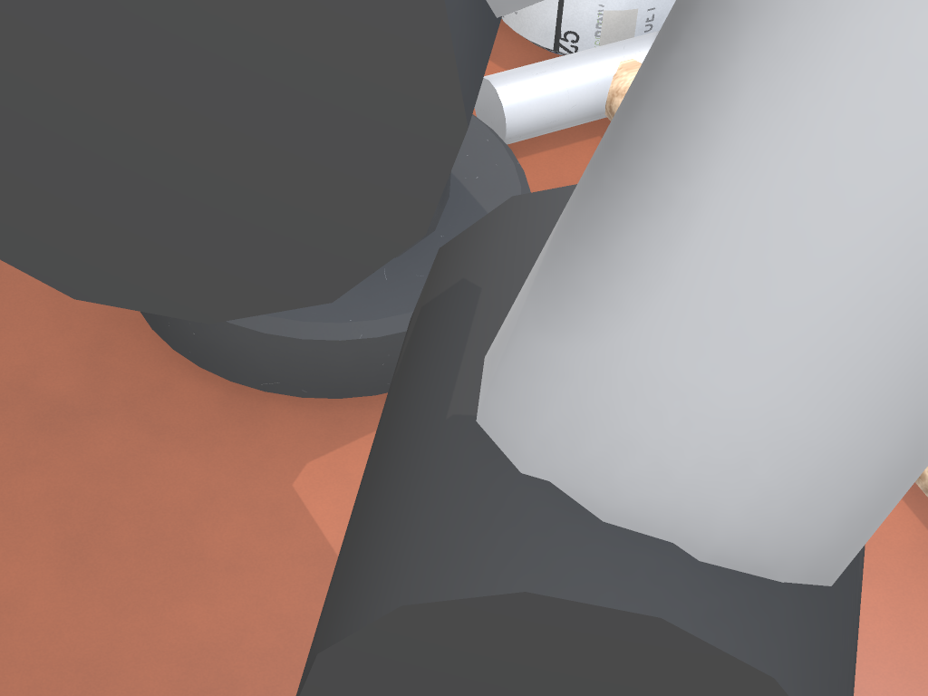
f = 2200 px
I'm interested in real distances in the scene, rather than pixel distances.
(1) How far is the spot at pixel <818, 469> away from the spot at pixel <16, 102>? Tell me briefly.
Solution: That's roughly 0.143 meters.
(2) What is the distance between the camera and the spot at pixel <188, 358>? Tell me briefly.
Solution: Estimated at 0.736 meters.
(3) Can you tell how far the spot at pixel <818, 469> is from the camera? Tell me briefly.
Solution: It's about 0.365 meters away.
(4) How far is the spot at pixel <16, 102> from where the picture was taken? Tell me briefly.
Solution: About 0.341 meters from the camera.
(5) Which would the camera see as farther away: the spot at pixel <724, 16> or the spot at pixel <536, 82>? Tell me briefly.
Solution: That would be the spot at pixel <536, 82>.
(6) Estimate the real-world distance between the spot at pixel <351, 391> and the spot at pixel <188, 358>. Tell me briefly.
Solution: They're about 0.057 meters apart.
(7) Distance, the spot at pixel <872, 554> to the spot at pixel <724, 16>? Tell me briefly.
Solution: Looks like 0.394 meters.
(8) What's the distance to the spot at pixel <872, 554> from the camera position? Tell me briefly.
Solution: I'd say 0.698 meters.
